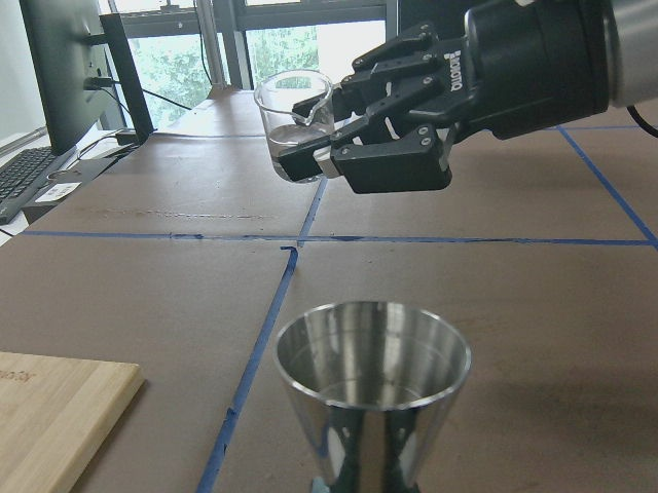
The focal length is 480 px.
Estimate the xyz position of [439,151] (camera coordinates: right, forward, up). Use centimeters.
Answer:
(5.3, 22.9, 4.7)

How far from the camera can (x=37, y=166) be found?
1133 mm

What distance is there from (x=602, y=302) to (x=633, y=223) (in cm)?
17.8

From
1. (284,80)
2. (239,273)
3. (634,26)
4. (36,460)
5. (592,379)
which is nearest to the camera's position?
(634,26)

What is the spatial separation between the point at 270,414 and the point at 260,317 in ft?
0.388

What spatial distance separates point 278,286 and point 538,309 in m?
0.257

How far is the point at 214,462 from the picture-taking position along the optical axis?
0.331 metres

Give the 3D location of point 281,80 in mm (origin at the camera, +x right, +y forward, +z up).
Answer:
(-29, 287, 101)

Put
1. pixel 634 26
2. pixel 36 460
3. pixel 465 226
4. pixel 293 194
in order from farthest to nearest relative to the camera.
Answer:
1. pixel 293 194
2. pixel 465 226
3. pixel 36 460
4. pixel 634 26

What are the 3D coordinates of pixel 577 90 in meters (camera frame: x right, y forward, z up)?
(0.123, 0.236, 0.079)

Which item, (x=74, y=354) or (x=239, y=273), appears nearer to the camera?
(x=74, y=354)

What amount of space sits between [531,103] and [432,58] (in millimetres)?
57

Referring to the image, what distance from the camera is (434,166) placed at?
23.3 centimetres

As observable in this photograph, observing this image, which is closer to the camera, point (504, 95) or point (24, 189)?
point (504, 95)

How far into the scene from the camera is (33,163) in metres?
1.150

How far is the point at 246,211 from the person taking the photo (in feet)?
2.191

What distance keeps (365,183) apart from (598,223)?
43.6 cm

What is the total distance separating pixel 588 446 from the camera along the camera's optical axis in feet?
1.052

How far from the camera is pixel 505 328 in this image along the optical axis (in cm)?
42.7

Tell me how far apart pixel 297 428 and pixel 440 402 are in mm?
188

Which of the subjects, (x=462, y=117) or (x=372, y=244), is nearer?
(x=462, y=117)

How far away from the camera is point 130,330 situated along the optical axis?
46.1 centimetres

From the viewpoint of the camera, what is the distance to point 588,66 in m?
0.231
